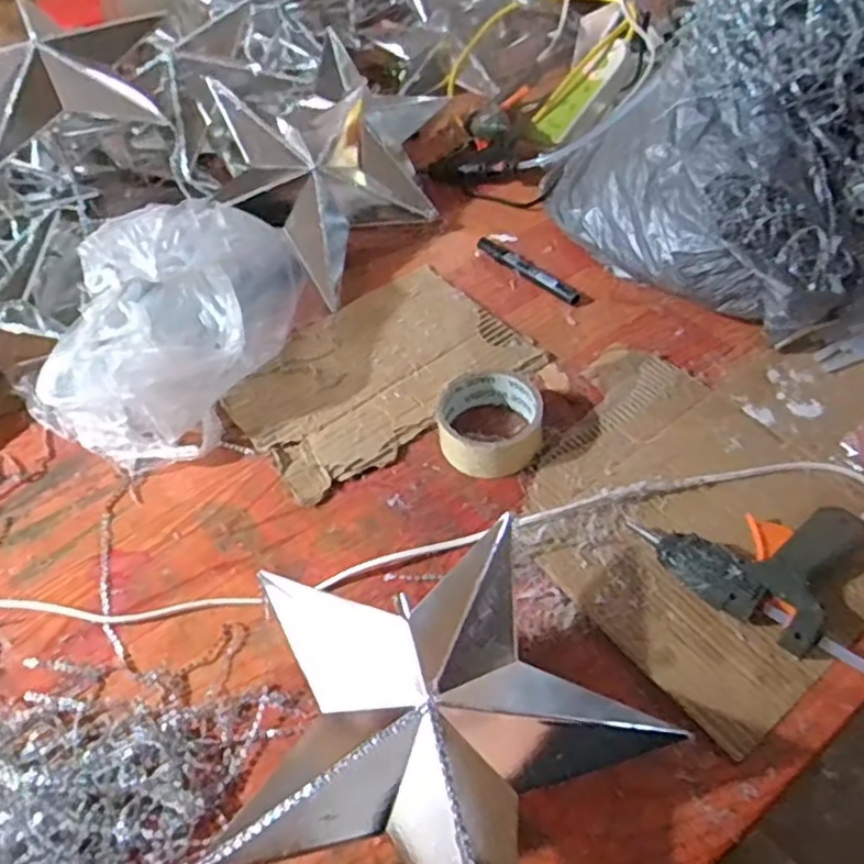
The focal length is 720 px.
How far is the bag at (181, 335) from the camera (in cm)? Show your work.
Edges: (215, 202), (121, 467)
Real span ≈ 24.9 cm
Span in pixels = sqrt((215 - 121)^2 + (467 - 202)^2) = 281 px
Depth = focal length * real span / span in pixels = 720 * 24.9 / 281 = 63.8 cm
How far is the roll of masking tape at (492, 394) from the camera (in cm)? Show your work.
Edges: (436, 423), (543, 423)
Real span ≈ 8.7 cm
Span in pixels = 543 - 436 = 107 px
Depth = focal length * real span / span in pixels = 720 * 8.7 / 107 = 58.5 cm
